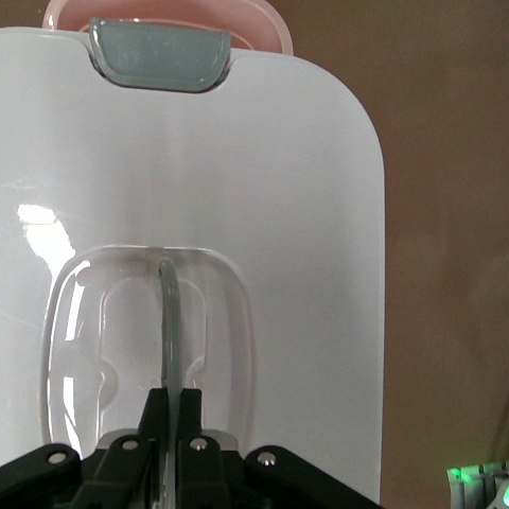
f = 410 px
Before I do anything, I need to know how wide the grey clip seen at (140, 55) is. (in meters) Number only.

0.027

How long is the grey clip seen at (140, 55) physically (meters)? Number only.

0.061

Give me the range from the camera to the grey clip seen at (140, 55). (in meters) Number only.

0.188

